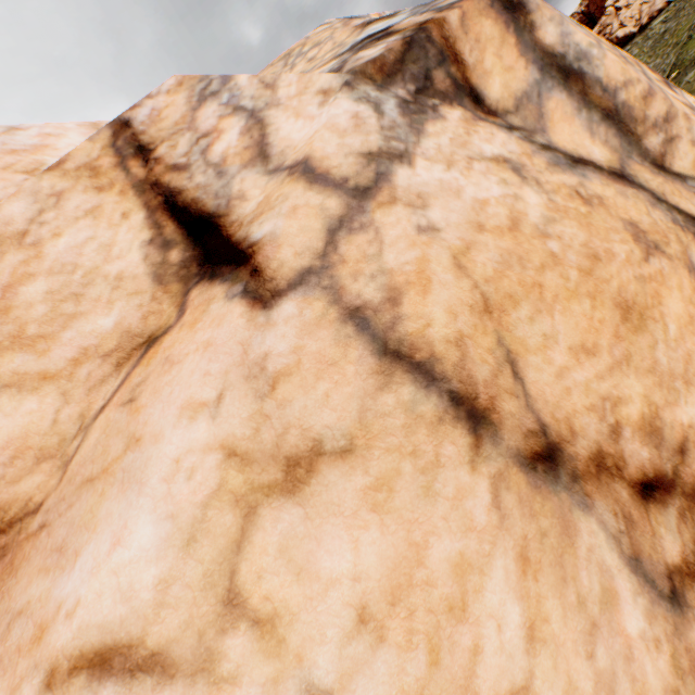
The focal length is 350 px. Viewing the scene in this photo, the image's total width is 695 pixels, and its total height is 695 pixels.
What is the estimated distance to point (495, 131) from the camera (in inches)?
155

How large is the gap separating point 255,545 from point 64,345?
7.97 feet

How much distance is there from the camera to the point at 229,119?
3.75 meters

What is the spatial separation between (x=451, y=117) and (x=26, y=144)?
16.6 feet

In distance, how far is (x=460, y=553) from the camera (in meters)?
1.87

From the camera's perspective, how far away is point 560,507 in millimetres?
2232

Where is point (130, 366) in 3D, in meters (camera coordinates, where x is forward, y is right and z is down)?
(2.77, -1.73, 0.15)

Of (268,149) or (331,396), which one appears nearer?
(331,396)

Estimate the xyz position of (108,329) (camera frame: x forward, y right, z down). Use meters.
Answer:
(2.97, -2.05, -0.15)

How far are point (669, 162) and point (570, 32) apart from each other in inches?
84.7

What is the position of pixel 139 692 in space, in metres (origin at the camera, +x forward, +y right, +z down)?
(1.50, -0.90, 1.49)

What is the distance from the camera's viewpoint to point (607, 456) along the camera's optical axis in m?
2.64

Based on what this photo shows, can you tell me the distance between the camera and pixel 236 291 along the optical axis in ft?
8.25

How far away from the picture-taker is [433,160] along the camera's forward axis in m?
3.40

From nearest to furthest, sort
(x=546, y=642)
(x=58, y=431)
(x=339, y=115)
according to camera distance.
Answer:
(x=546, y=642), (x=58, y=431), (x=339, y=115)

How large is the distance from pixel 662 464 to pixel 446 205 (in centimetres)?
280

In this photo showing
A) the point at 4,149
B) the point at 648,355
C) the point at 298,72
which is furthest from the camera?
the point at 298,72

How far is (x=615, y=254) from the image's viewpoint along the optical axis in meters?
3.34

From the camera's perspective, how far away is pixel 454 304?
258 centimetres

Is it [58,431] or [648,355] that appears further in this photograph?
[648,355]

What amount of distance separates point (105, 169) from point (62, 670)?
400cm

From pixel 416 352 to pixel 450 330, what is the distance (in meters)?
0.34

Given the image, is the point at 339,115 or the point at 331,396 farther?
the point at 339,115
